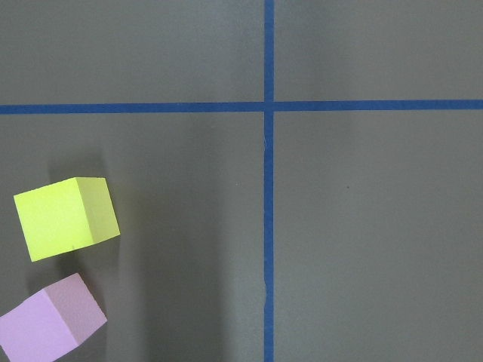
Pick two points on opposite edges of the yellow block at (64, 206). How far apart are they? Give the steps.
Real span ≈ 6.3 cm
Edge pixels: (57, 181), (76, 249)
Apparent span = √((76 − 57)² + (249 − 181)²) = 71 px
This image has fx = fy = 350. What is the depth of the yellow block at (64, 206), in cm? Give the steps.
Depth = focal length × real span ÷ apparent span = 350 × 6.3 ÷ 71 = 31.1 cm
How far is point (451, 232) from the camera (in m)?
0.35
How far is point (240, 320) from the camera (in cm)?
36.2
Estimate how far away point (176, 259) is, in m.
0.37
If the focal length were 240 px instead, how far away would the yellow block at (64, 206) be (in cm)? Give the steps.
Depth = focal length × real span ÷ apparent span = 240 × 6.3 ÷ 71 = 21.3 cm
